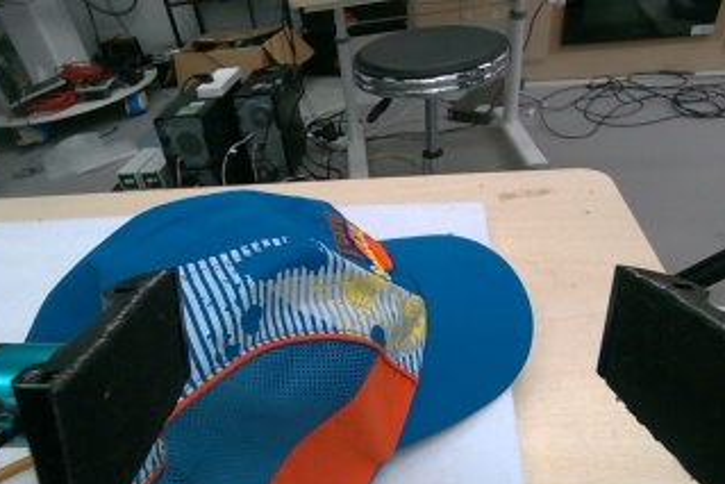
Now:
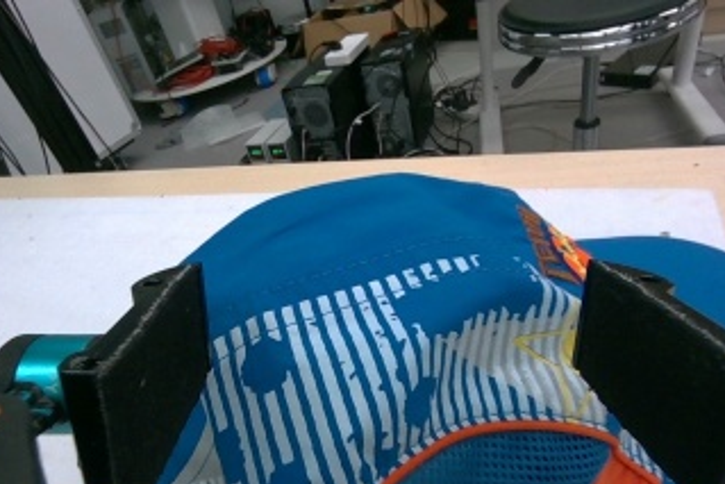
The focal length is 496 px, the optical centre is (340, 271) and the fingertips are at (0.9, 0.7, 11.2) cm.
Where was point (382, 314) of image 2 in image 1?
[227, 271]
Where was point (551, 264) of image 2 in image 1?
[345, 247]
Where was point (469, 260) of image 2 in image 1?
[281, 239]
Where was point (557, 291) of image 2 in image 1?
[337, 257]
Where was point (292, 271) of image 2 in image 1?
[169, 250]
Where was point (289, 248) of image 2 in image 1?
[167, 243]
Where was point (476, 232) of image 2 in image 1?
[292, 227]
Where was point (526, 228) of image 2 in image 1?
[330, 224]
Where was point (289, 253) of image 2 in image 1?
[167, 246]
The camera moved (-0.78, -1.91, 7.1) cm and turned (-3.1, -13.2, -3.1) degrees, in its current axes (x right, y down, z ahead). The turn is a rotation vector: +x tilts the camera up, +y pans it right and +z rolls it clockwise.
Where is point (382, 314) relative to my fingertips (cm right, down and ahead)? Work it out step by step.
Match in image 1: (227, 271)
Lens distortion: small
With the camera's turn undone = (227, 271) rotated by (3.1, 13.2, 3.1) degrees = (344, 241)
Shift in y = 241 - 314 = -73 px
Pixels from centre = 241 - 271 = -30 px
Depth = (focal length × move down - pixels from centre × move ahead) / shift = (496 × (-1.91) - (-30) × 7.1) / (-73) = (-947.36 - (-213)) / (-73) = -734.36 / (-73) = 10.1 cm
Right of the camera = (x - centre x) × depth / focal length = (382 - 340) × 10.1 / 496 = 0.9 cm
Down from the camera = (y - centre y) × depth / focal length = (314 - 271) × 10.1 / 496 = 0.9 cm
From the fingertips = (right, down, depth) - fingertips = (0.9, 0.9, 10.1) - (0.9, 0.7, 11.2) = (0.0, 0.2, -1.1) cm
Between the fingers? yes
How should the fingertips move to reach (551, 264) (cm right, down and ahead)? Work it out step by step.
Match in image 1: (345, 247)
Lens distortion: small
With the camera's turn undone = (345, 247) rotated by (3.1, 13.2, 3.1) degrees = (464, 222)
Shift in x = 464 - 551 = -87 px
Pixels from centre = 464 - 340 = 124 px
Depth = (focal length × move right - pixels from centre × move ahead) / shift = (496 × (-0.78) - 124 × 7.1) / (-87) = (-386.88 - 880.4) / (-87) = -1267.28 / (-87) = 14.6 cm
Right of the camera = (x - centre x) × depth / focal length = (551 - 340) × 14.6 / 496 = 6.2 cm
Down from the camera = (y - centre y) × depth / focal length = (264 - 271) × 14.6 / 496 = -0.2 cm
From the fingertips = (right, down, depth) - fingertips = (6.2, -0.2, 14.6) - (0.9, 0.7, 11.2) = (5.3, -0.9, 3.4) cm
Between the fingers? no
